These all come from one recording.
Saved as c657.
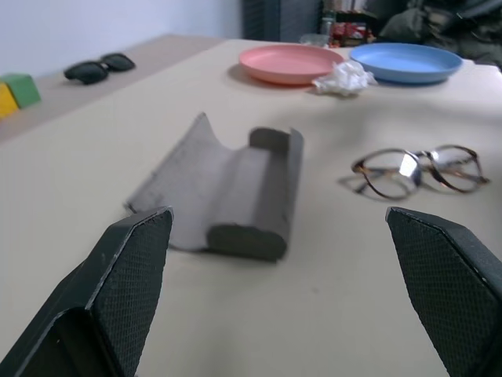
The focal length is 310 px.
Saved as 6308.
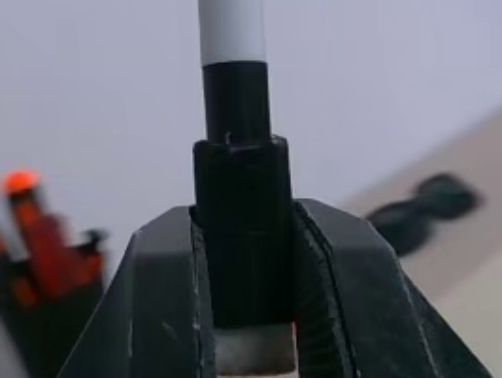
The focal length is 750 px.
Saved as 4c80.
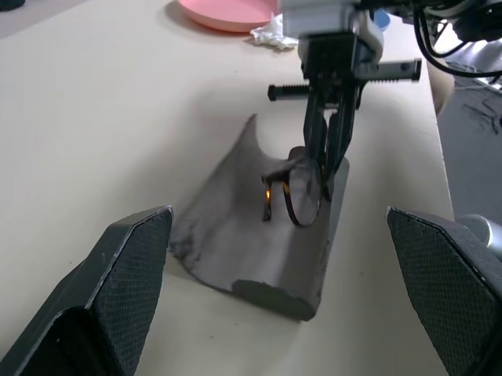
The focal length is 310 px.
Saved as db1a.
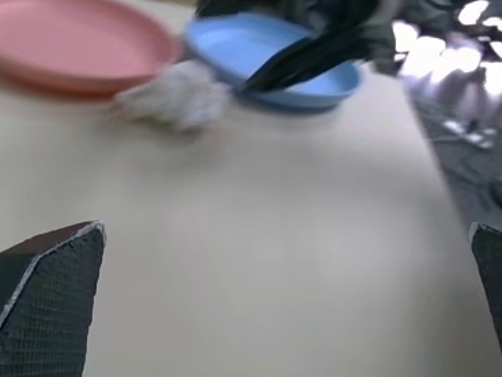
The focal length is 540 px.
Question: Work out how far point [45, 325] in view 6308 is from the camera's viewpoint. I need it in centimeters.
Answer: Around 44.2 cm.

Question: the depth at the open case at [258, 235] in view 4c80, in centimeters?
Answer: Somewhere near 25.0 cm.

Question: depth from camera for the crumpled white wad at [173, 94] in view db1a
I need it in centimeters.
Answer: It's roughly 42.2 cm from the lens.

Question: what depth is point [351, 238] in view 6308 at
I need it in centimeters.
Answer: Estimated at 8.7 cm.

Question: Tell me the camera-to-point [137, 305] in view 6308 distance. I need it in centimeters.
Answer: The camera is 7.3 cm from point [137, 305] in view 6308.

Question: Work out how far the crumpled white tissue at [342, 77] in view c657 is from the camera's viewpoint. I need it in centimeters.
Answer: About 46.5 cm from the camera.

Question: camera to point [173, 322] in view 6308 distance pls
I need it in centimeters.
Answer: Point [173, 322] in view 6308 sits about 7.1 cm away.

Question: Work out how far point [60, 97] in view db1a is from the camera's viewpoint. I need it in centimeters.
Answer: Approximately 41.9 cm.

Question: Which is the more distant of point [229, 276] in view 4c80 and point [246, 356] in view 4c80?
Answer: Point [229, 276] in view 4c80, by depth.

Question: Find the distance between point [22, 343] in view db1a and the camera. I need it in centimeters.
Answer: 6.7 cm or so.

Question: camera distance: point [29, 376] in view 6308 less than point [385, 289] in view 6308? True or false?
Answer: False.

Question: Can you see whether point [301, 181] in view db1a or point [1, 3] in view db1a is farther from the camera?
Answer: Point [1, 3] in view db1a, by depth.

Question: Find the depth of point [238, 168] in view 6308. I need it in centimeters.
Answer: 9.8 cm, roughly.

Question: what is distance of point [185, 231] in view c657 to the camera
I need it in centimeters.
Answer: Depth: 23.4 cm.

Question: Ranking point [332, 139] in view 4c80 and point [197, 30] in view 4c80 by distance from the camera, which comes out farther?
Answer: Point [197, 30] in view 4c80 lies farther out.

